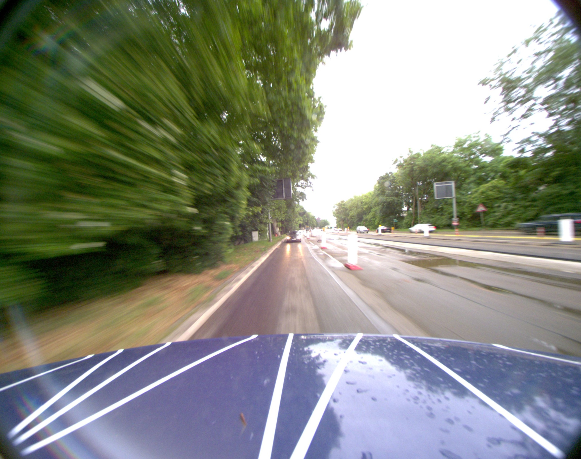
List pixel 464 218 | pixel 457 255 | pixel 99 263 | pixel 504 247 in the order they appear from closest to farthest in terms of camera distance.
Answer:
pixel 99 263 < pixel 457 255 < pixel 504 247 < pixel 464 218

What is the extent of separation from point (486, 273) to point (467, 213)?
28949 millimetres

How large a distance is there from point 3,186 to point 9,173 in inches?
6.6

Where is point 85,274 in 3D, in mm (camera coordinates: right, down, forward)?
(-4539, 937, 4482)

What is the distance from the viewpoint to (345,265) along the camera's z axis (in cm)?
894

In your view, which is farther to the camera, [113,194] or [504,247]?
[504,247]

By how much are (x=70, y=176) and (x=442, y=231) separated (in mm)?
39734

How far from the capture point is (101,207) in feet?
9.39

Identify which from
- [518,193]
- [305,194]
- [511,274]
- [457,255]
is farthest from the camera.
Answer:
[305,194]

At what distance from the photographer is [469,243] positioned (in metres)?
13.9

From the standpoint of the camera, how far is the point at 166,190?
11.4 ft

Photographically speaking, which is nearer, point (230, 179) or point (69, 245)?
point (69, 245)

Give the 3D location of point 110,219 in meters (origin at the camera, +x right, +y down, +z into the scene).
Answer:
(-2.54, -0.18, 2.86)

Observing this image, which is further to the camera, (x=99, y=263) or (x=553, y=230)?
(x=553, y=230)

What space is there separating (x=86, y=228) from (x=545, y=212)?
33.5 meters

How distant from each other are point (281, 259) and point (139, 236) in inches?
351

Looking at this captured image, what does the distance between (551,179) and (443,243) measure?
19881 mm

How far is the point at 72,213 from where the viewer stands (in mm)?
2552

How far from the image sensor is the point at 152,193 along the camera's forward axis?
3.23 m

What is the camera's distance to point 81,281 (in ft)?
14.3

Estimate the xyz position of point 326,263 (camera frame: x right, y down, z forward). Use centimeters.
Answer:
(165, 150, 969)

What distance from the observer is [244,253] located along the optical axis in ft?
43.1

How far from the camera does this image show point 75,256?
2676 mm
